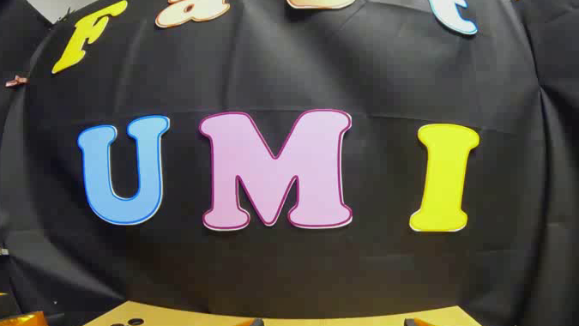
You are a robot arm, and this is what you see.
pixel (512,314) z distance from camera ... 51.0 centimetres
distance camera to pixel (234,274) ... 66.4 centimetres
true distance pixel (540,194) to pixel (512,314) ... 44.3 centimetres
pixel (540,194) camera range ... 56.1 centimetres
